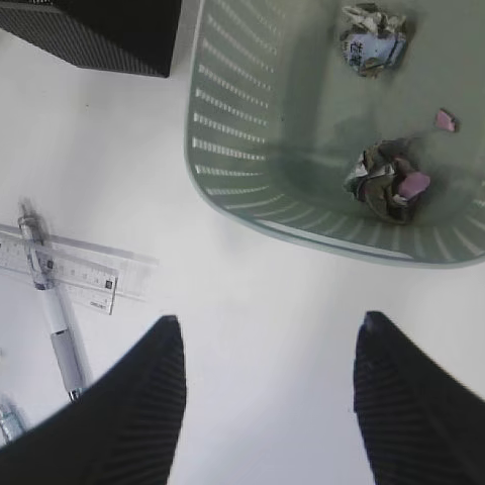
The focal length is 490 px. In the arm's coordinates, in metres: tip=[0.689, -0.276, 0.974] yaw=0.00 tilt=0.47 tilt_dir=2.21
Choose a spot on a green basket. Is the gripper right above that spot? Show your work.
Green basket: at (283, 116)
Spot straight below the gripper: (347, 248)
Offset right in the picture ≈ -0.039 m
Offset up in the picture ≈ 0.079 m
Picture right, in the arm's axes = (cos(yaw), sin(yaw)) = (cos(0.00), sin(0.00)) = (1.000, 0.000)
Picture up, in the arm's axes = (-sin(yaw), cos(yaw)) = (0.000, 1.000)
Move = offset right × picture right + offset up × picture up = -0.039 × (1.000, 0.000) + 0.079 × (0.000, 1.000) = (-0.039, 0.079) m
New position = tip + move = (0.689, -0.276) + (-0.039, 0.079) = (0.650, -0.197) m
Distance to move = √((-0.039)² + 0.079²) = 0.088 m
Lined up (within 0.02 m)? 0.088 ≥ 0.02, so no
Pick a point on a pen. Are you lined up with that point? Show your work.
Pen: at (40, 268)
Spot straight below the gripper: (347, 248)
Offset right in the picture ≈ -0.209 m
Offset up in the picture ≈ -0.017 m
Picture right, in the arm's axes = (cos(yaw), sin(yaw)) = (cos(0.00), sin(0.00)) = (1.000, 0.000)
Picture up, in the arm's axes = (-sin(yaw), cos(yaw)) = (0.000, 1.000)
Move = offset right × picture right + offset up × picture up = -0.209 × (1.000, 0.000) + (-0.017) × (0.000, 1.000) = (-0.209, -0.017) m
New position = tip + move = (0.689, -0.276) + (-0.209, -0.017) = (0.480, -0.293) m
Distance to move = √((-0.209)² + (-0.017)²) = 0.210 m
Lined up (within 0.02 m)? 0.210 ≥ 0.02, so no
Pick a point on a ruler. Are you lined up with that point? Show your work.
Ruler: at (90, 283)
Spot straight below the gripper: (347, 248)
Offset right in the picture ≈ -0.175 m
Offset up in the picture ≈ -0.028 m
Picture right, in the arm's axes = (cos(yaw), sin(yaw)) = (cos(0.00), sin(0.00)) = (1.000, 0.000)
Picture up, in the arm's axes = (-sin(yaw), cos(yaw)) = (0.000, 1.000)
Move = offset right × picture right + offset up × picture up = -0.175 × (1.000, 0.000) + (-0.028) × (0.000, 1.000) = (-0.175, -0.028) m
New position = tip + move = (0.689, -0.276) + (-0.175, -0.028) = (0.514, -0.304) m
Distance to move = √((-0.175)² + (-0.028)²) = 0.177 m
Lined up (within 0.02 m)? 0.177 ≥ 0.02, so no
